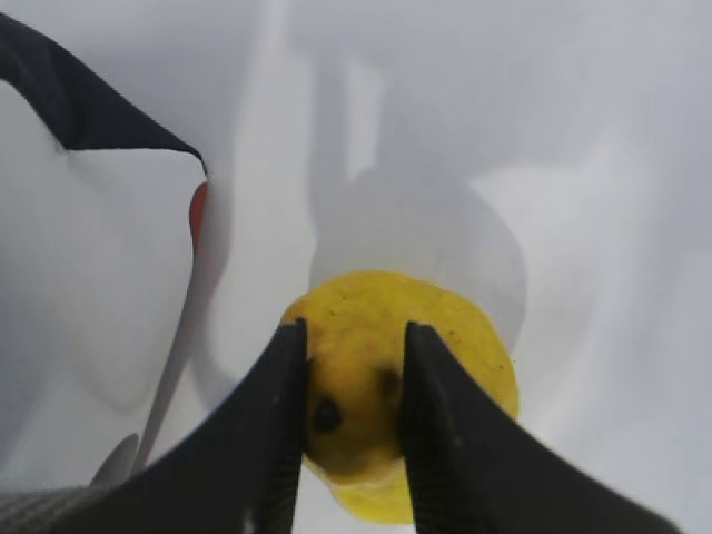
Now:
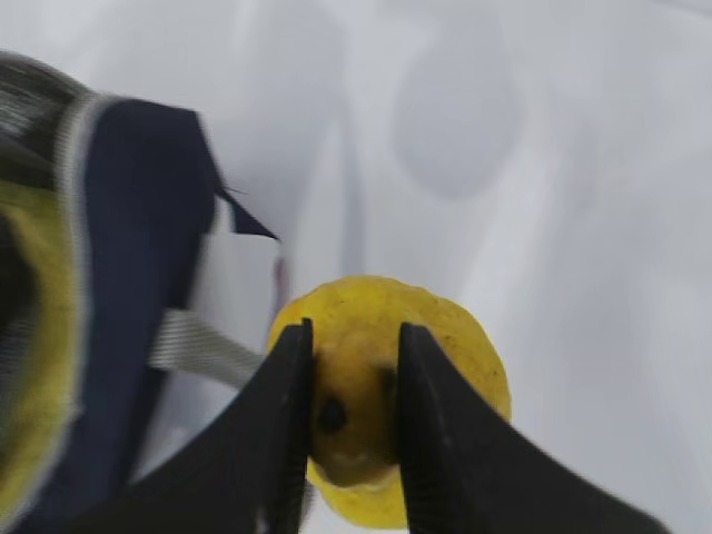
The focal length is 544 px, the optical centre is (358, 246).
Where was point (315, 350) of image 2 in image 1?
on the gripper
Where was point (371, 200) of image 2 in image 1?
[352, 65]
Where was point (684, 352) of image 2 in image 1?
out of view
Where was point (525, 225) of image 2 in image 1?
[652, 89]
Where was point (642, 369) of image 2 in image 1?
out of view
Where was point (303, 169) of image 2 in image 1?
[227, 15]
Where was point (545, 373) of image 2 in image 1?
[685, 368]
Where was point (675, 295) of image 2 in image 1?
out of view
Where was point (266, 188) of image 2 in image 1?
[167, 56]
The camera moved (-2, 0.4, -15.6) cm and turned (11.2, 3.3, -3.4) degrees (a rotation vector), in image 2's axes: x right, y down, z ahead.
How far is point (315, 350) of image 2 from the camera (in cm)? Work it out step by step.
In image 1: it moves with the camera, so can't triangulate
Depth: about 11.6 cm
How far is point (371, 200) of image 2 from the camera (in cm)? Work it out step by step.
In image 1: (352, 65)
Lens distortion: small
Corrected for the turn = (352, 65) rotated by (-11.2, -3.3, 3.4) degrees = (329, 176)
Parallax in x = 329 - 371 = -42 px
Pixels from centre = 329 - 358 = -29 px
Depth = (focal length * move right - pixels from centre * move ahead) / parallax = (544 * (-2) - (-29) * (-15.6)) / (-42) = (-1088 - 452.4) / (-42) = -1540.4 / (-42) = 36.7 cm
